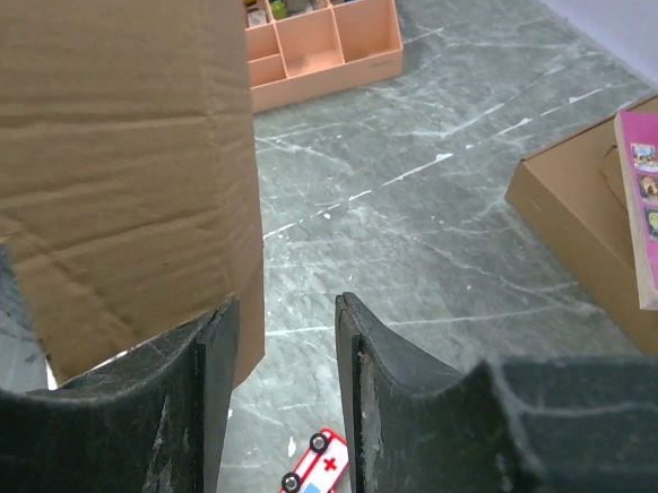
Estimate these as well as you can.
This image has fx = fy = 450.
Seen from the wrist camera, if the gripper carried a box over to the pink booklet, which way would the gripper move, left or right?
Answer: right
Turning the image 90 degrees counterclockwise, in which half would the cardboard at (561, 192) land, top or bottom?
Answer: top
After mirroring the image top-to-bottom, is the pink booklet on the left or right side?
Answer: right
